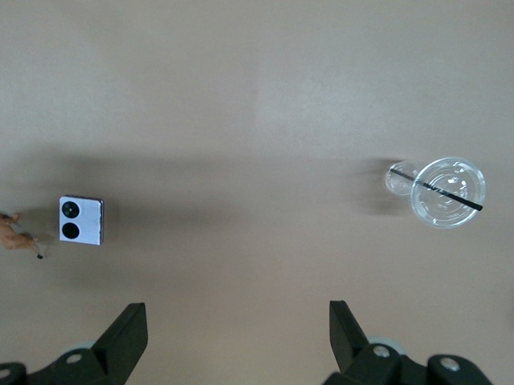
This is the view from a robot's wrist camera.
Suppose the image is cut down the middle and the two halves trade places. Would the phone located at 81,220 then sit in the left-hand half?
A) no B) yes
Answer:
A
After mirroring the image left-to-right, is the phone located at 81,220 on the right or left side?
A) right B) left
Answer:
A
